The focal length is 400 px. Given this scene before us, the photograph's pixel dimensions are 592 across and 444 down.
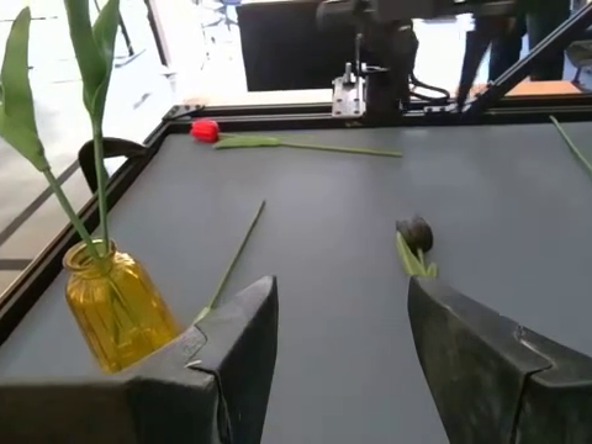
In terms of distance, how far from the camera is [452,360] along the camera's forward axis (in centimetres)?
7.9

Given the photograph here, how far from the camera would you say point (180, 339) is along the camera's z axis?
0.070 meters

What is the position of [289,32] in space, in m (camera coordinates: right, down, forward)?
(-0.026, -0.745, 1.574)

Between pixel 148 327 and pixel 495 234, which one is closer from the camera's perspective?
pixel 148 327

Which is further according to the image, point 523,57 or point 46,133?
point 46,133

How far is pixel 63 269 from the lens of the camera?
435 mm

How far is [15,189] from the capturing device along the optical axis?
223.2 cm

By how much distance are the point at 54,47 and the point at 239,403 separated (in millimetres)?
4848

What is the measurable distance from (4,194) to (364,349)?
251.5 cm

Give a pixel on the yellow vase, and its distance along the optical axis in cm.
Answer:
[119,302], 28.6 cm

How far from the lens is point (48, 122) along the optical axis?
2.944 m

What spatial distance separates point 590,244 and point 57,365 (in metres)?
0.511

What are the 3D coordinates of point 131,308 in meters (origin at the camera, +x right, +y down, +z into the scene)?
(-0.120, 0.064, 0.293)

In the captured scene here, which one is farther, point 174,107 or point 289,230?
point 174,107

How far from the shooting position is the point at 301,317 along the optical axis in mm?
356

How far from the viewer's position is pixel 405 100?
63.1cm

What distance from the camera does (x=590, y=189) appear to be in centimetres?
46.5

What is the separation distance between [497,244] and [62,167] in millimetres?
2575
